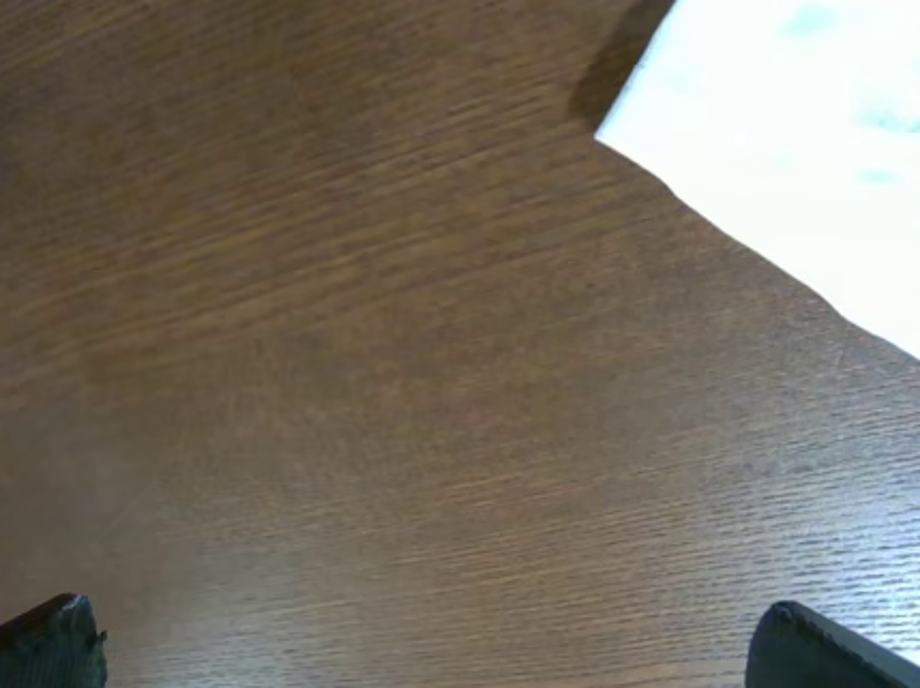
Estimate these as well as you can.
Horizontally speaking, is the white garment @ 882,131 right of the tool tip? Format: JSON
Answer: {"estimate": true}
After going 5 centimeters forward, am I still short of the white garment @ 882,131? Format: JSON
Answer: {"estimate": true}
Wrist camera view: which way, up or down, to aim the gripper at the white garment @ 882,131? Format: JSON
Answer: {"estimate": "up"}
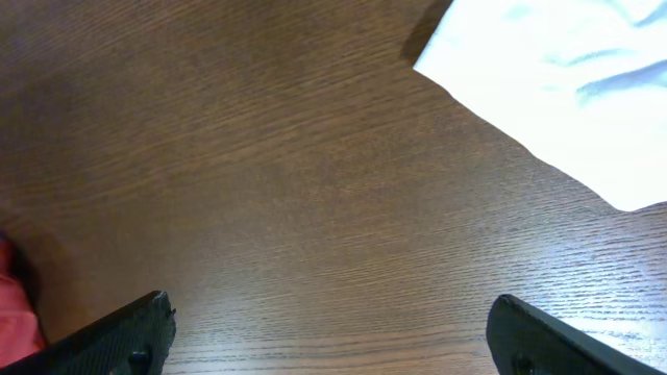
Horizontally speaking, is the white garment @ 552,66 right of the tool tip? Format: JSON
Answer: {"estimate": true}
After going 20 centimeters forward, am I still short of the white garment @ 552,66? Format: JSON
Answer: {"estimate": false}
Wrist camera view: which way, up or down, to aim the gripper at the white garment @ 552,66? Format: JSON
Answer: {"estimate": "up"}
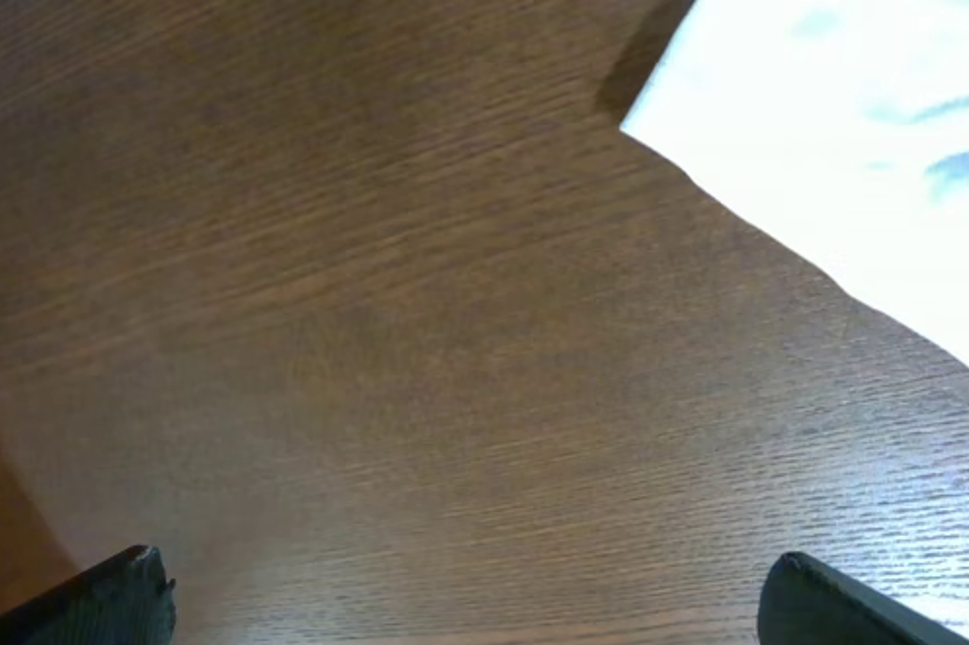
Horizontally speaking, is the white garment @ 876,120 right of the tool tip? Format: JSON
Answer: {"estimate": true}
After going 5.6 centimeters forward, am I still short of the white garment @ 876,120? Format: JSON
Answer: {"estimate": true}
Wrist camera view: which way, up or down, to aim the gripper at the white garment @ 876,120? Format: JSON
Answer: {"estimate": "up"}
